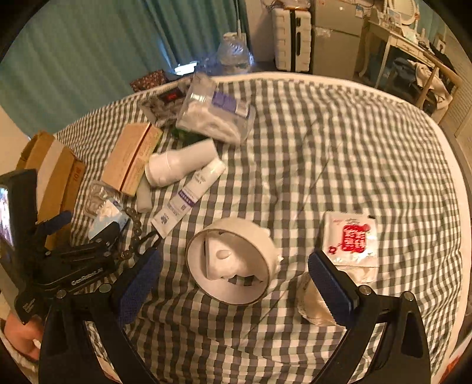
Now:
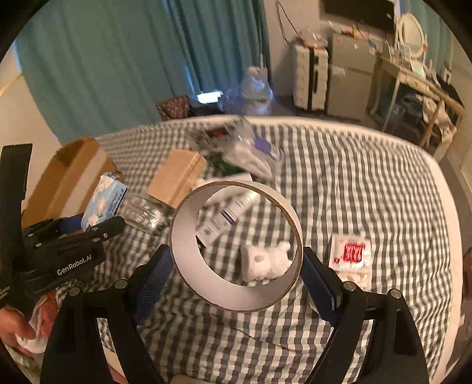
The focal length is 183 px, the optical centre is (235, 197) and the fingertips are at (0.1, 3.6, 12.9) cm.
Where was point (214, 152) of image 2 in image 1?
[172, 119]
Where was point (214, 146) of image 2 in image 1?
[172, 112]
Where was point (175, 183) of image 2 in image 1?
[126, 164]
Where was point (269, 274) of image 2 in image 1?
[239, 272]
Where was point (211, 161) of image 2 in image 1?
[170, 131]
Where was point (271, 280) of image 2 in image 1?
[245, 278]
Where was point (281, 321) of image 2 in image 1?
[263, 327]
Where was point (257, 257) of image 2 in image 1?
[220, 252]
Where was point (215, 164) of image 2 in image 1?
[174, 133]
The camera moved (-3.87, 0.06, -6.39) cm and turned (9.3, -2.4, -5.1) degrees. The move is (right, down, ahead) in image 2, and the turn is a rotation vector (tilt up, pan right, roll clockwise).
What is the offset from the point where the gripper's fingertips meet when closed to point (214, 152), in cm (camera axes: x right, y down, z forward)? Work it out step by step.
Match in image 1: (172, 119)
Lens distortion: too large to triangulate
Depth ≈ 34.1 cm
Right of the camera ≈ -4.0 cm
Down from the camera ≈ -8.8 cm
Offset = (right, down, depth) − fingertips = (-4.0, -8.8, 34.1) − (0.1, 3.6, 12.9) = (-4.1, -12.4, 21.2) cm
Is that point where the fingertips would close? no
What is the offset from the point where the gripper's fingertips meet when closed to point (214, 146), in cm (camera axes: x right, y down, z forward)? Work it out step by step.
Match in image 1: (172, 112)
Lens distortion: too large to triangulate
Depth ≈ 33.0 cm
Right of the camera ≈ -4.0 cm
Down from the camera ≈ -9.7 cm
Offset = (right, down, depth) − fingertips = (-4.0, -9.7, 33.0) − (0.1, 3.6, 12.9) = (-4.1, -13.3, 20.1) cm
Is that point where the fingertips would close? no
